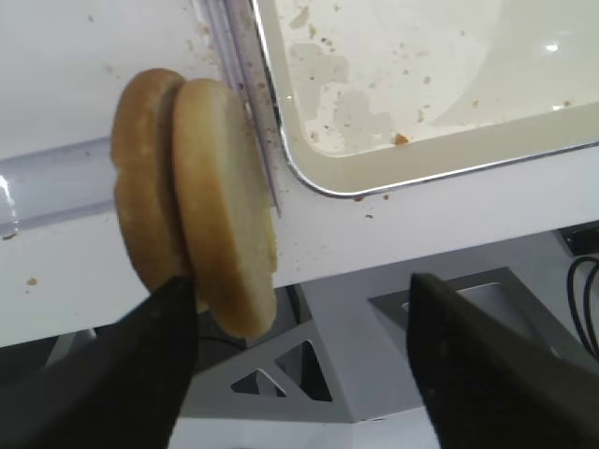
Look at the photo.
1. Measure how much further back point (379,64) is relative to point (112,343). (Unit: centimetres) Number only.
12.0
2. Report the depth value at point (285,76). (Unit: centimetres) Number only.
20.0
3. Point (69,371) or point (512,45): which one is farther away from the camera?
point (512,45)
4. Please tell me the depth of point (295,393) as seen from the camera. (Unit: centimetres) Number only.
37.3
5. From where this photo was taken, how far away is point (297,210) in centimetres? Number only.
23.5
